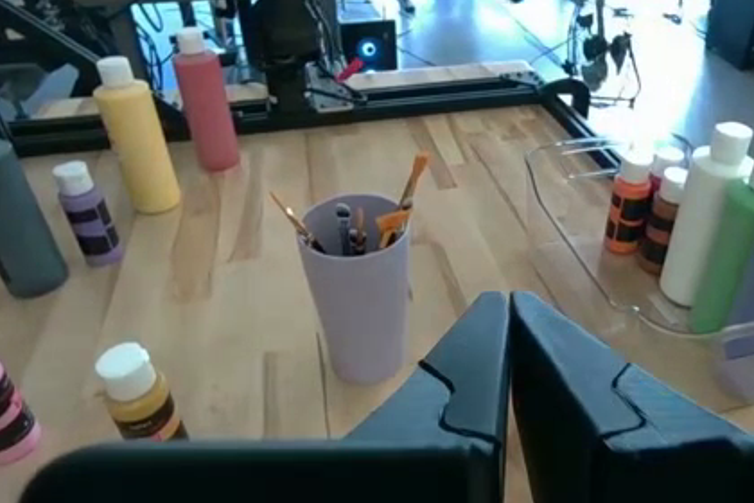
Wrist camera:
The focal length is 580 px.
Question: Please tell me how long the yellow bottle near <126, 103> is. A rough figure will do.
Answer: 163 millimetres

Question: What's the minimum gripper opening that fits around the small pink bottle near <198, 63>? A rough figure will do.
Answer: 47 millimetres

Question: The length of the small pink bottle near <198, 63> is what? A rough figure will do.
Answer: 163 millimetres

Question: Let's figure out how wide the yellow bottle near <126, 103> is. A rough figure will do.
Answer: 49 millimetres

